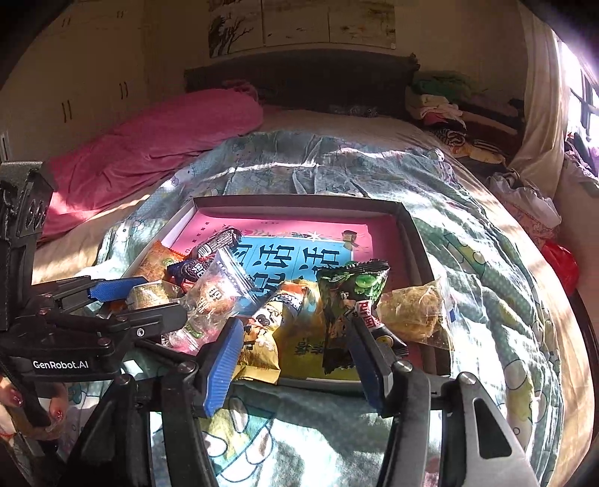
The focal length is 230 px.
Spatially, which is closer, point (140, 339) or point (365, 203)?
point (140, 339)

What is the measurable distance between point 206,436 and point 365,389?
12.4cm

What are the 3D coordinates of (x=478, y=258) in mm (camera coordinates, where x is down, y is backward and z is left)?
(-4, -210, -214)

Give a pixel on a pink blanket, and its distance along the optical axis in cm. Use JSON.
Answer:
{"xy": [157, 139], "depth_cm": 52.9}

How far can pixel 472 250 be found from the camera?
21.8 centimetres

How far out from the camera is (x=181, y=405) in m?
0.054

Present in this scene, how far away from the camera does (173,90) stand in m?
1.645

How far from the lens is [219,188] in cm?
39.1

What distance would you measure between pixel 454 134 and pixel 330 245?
4.779ft

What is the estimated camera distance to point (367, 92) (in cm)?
141.4

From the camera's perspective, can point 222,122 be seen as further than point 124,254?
Yes

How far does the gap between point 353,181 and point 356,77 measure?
1681mm

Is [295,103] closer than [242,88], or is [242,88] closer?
[242,88]

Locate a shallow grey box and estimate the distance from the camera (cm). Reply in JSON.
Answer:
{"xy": [300, 202], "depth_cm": 30.2}

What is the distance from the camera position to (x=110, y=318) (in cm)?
9.4

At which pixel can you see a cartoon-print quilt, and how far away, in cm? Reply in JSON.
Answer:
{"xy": [487, 262], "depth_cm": 20.0}

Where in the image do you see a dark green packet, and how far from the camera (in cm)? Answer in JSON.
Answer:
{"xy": [352, 292], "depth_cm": 13.6}

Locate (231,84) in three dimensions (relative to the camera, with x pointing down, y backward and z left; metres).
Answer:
(-1.055, -1.028, 0.390)

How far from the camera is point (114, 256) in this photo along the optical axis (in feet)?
0.834

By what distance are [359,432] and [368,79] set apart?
6.846ft

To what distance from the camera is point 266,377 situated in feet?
0.369
